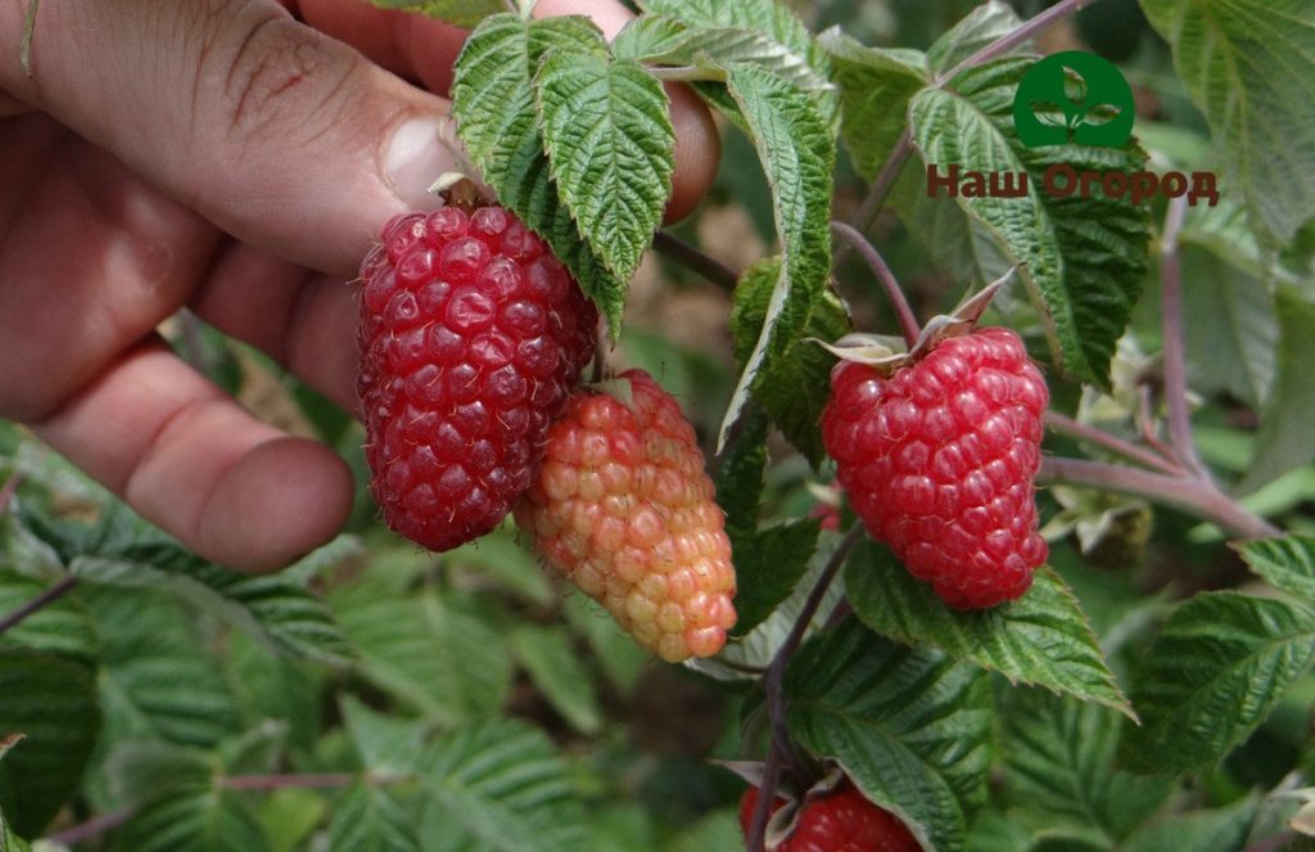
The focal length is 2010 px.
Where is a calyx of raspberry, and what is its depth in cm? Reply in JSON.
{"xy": [930, 334], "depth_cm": 24.0}
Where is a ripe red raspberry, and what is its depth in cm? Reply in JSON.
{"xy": [462, 368], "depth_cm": 22.7}
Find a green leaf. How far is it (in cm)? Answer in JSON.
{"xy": [795, 216], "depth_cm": 22.4}
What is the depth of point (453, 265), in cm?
22.8
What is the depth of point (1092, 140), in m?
0.247
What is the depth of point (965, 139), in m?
0.245
